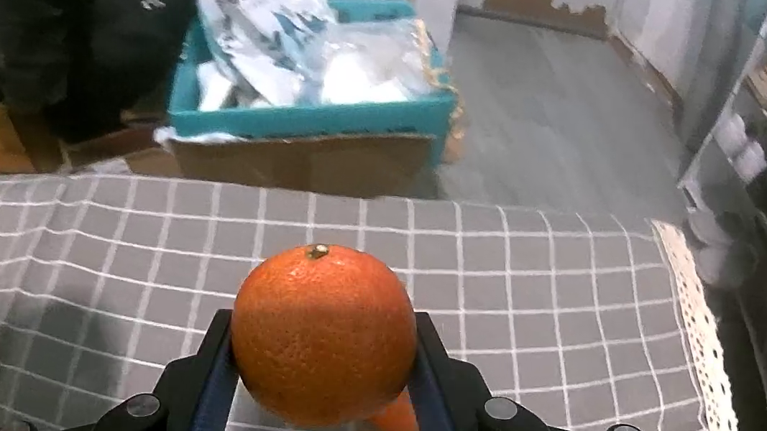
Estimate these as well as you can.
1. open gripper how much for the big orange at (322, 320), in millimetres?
Something like 41 millimetres.
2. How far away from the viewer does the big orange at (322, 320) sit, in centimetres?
8.8 centimetres or so.
